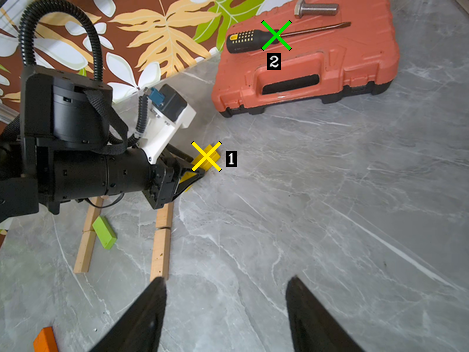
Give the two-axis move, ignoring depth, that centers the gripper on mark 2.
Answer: You point straight at mark 2 after moving 81 mm to the right and 134 mm up.
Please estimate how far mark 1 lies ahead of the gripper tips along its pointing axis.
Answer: Depth-wise, along the approach, mark 1 lies in front of the fingers by 275 mm.
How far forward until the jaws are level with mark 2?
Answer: The forward distance from the fingertips along the gripper's pointing direction to mark 2 is 316 mm.
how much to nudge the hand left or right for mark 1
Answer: Seen from the wrist camera, mark 1 is offset from the fingertips by 35 mm to the left.
